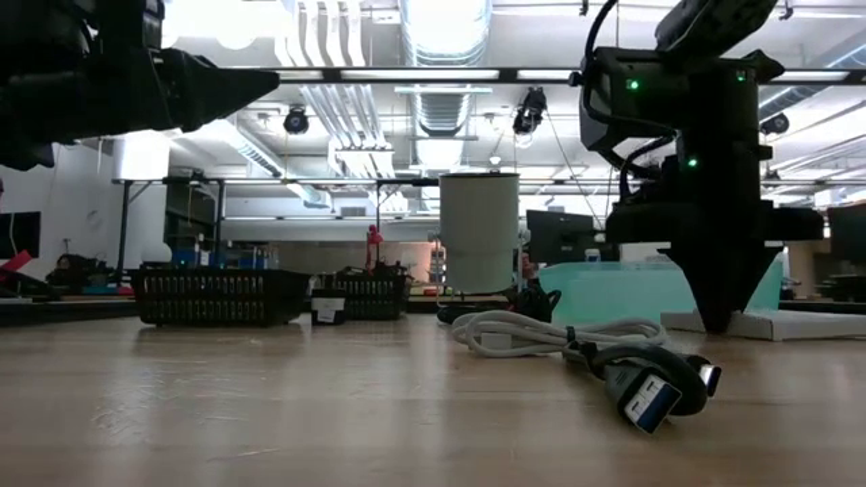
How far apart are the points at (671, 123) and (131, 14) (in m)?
0.427
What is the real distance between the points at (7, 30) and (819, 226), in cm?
67.2
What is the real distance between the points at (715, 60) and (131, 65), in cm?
42.7
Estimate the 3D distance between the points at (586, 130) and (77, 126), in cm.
41.6
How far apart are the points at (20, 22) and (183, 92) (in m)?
0.148
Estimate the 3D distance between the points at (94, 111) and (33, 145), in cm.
5.8
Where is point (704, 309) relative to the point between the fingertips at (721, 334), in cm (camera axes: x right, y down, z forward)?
-1.3, -2.0, 0.1
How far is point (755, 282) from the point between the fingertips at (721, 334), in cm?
4.8
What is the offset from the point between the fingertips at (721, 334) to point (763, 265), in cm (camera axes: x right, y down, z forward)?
2.0, -5.5, -1.7
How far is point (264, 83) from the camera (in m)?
0.385
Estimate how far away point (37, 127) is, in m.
0.357
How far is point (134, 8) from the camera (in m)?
0.349
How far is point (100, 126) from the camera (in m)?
0.371
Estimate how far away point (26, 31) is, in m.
0.355
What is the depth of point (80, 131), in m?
0.371
